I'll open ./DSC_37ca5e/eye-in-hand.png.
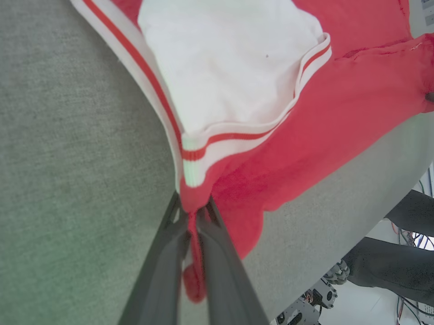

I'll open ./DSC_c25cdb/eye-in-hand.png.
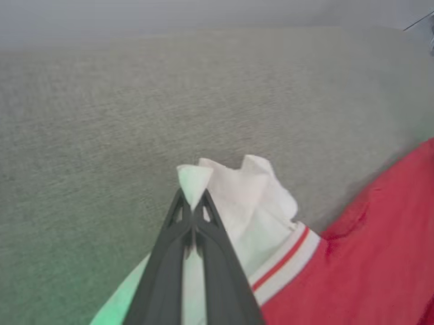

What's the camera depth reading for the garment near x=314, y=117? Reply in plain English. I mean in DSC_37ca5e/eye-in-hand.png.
In camera coordinates, the garment near x=314, y=117 has a depth of 19.9 cm.

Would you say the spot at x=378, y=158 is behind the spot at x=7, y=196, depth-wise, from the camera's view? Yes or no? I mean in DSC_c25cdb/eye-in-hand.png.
Yes.

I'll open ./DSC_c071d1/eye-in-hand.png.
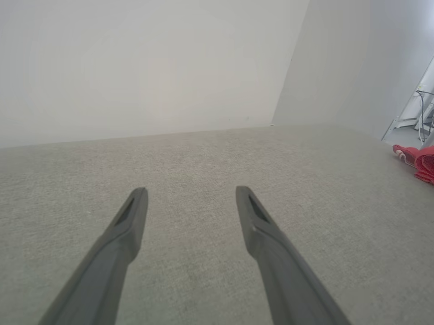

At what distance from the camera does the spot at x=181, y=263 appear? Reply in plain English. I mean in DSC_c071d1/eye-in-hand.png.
The camera sees the spot at x=181, y=263 at a depth of 17.1 cm.

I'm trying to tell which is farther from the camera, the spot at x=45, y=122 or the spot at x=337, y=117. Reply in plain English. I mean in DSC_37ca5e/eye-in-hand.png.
Seen from the camera, of the spot at x=45, y=122 and the spot at x=337, y=117 the further one is the spot at x=337, y=117.

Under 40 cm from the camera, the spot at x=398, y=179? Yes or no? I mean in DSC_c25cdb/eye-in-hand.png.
Yes.

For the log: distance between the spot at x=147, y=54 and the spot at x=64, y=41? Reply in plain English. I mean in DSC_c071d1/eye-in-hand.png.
Straight-line distance, the spot at x=147, y=54 to the spot at x=64, y=41: 15.0 cm.

